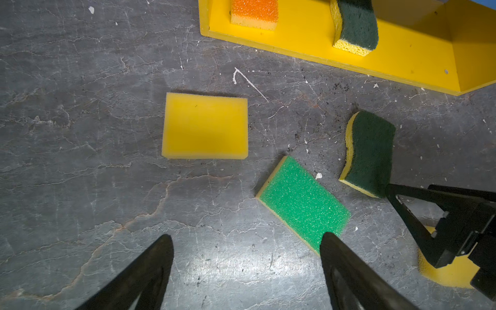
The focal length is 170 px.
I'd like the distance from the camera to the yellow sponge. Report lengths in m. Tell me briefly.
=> The yellow sponge is at a depth of 0.206 m.
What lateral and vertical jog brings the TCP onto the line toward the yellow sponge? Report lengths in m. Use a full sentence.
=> To point right at the yellow sponge, I need to shift 0.047 m to the left and 0.017 m up.
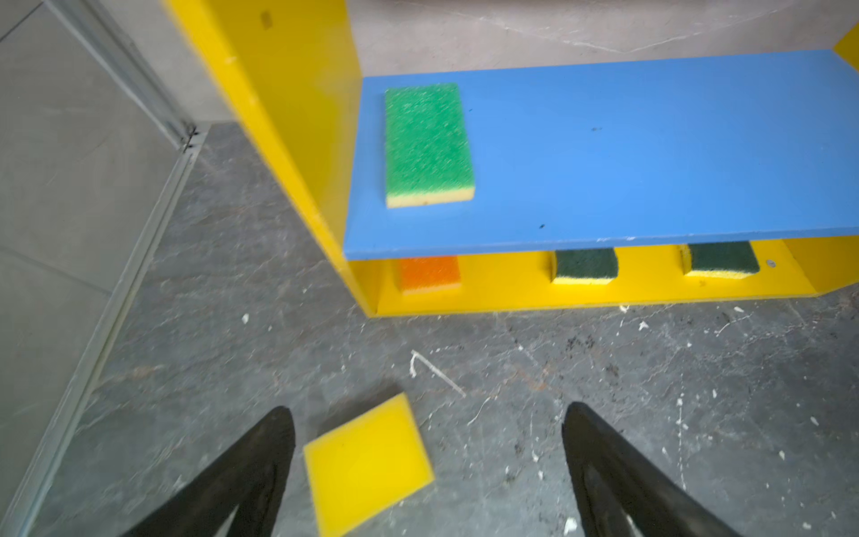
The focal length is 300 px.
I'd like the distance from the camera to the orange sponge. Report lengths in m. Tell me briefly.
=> The orange sponge is at a depth of 0.336 m.
